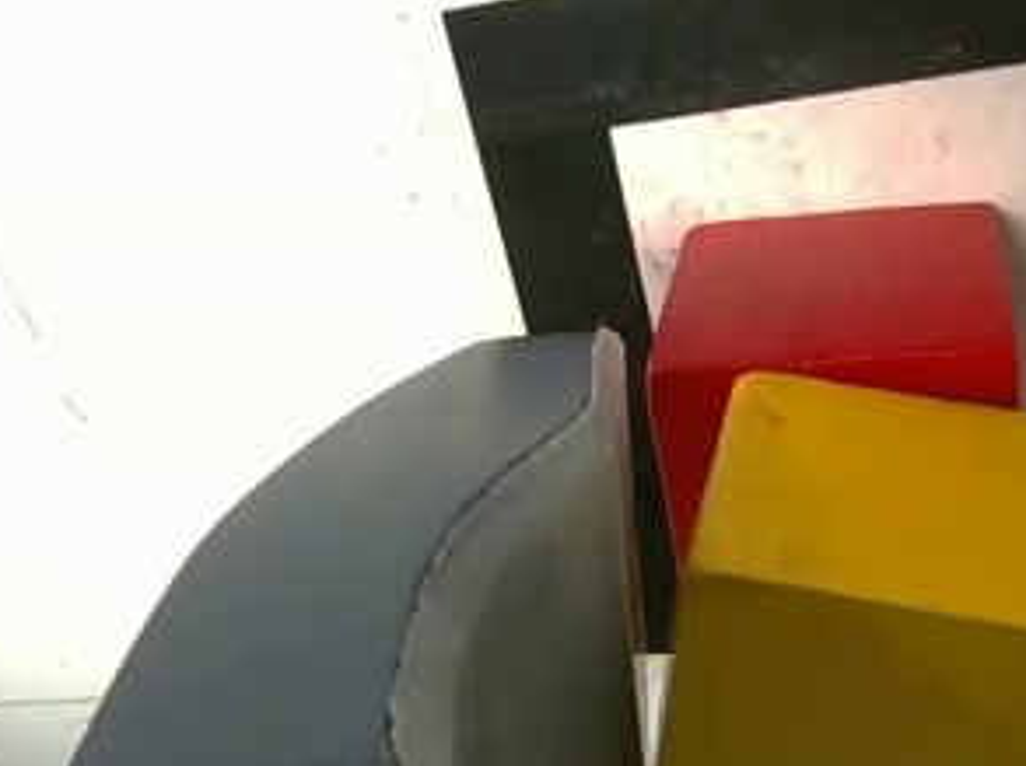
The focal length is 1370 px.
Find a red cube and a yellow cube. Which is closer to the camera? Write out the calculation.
Red cube: at (887, 299), depth: about 15.6 cm
Yellow cube: at (919, 627), depth: about 11.3 cm
Comparison: 11.3 < 15.6
Closer to the camera: yellow cube
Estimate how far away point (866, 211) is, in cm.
17.7
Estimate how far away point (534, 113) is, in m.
0.178
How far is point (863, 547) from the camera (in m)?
0.119
